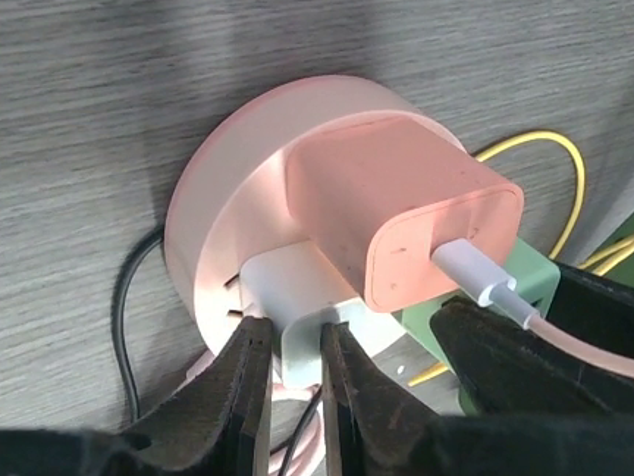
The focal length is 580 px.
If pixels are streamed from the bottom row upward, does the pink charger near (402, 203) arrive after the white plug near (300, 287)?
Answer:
yes
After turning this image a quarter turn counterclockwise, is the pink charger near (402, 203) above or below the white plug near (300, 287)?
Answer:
above
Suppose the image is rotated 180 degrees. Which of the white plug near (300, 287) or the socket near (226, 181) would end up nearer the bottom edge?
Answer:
the socket
